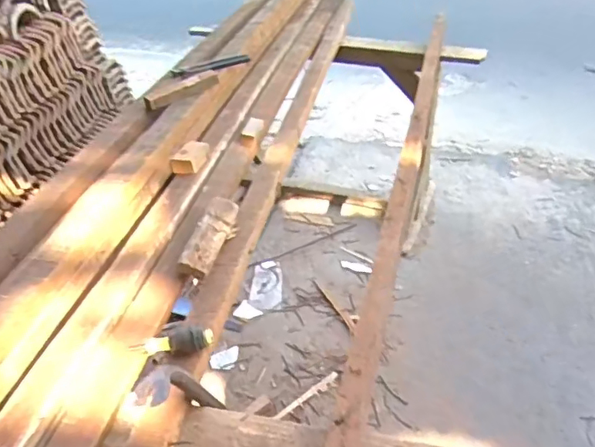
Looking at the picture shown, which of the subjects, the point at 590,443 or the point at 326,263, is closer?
the point at 590,443

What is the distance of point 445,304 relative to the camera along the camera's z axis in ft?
6.589

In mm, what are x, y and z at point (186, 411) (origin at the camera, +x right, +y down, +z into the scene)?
(-166, 281, 825)

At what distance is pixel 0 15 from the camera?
187.2 cm

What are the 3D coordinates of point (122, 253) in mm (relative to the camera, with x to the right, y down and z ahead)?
(-336, 59, 1058)

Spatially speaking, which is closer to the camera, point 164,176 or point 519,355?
point 164,176

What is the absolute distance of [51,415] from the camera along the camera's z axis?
79.7 cm

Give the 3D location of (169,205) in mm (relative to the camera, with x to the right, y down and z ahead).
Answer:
(-272, -39, 1174)

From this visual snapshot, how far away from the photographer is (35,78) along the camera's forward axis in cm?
200.0

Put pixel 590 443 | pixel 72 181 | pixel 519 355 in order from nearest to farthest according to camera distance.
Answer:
pixel 72 181 < pixel 590 443 < pixel 519 355

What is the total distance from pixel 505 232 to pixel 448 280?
41.1 cm

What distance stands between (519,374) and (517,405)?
0.381 feet

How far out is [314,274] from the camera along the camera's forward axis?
7.088 ft

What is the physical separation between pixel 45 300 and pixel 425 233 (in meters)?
1.698

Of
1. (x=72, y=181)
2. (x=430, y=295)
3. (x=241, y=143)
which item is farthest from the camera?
(x=430, y=295)

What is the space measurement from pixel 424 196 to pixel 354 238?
377 mm

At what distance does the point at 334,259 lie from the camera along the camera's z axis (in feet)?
7.317

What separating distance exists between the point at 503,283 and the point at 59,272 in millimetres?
1661

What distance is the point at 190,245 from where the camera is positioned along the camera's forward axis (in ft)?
3.424

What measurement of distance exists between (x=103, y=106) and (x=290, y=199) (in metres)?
0.931

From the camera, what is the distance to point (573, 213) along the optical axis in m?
2.438

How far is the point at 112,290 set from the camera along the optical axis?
3.232 ft
